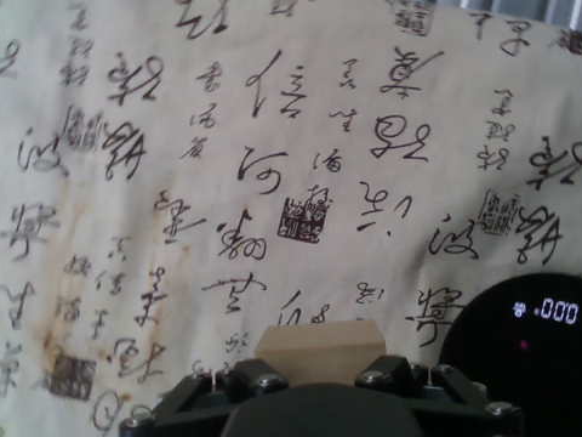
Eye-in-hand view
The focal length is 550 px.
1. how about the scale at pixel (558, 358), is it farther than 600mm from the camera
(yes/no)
No
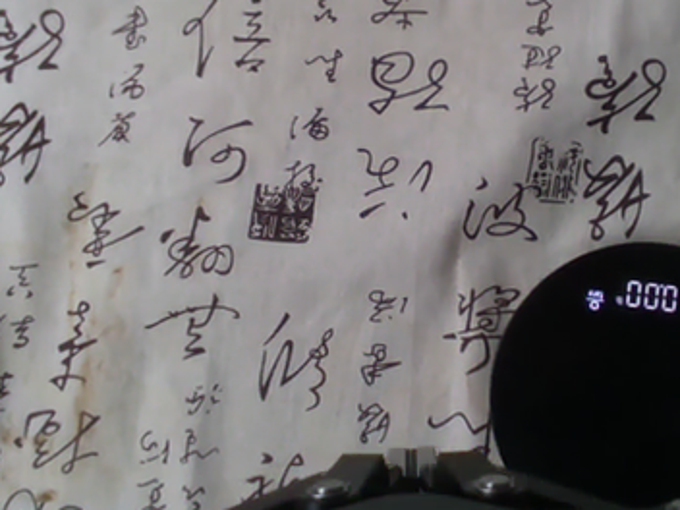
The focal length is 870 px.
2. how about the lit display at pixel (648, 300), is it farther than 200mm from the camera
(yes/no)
Yes
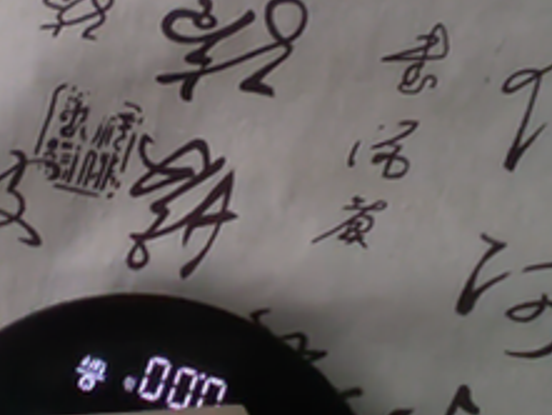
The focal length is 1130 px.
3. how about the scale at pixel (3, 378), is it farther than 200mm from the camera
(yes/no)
Yes
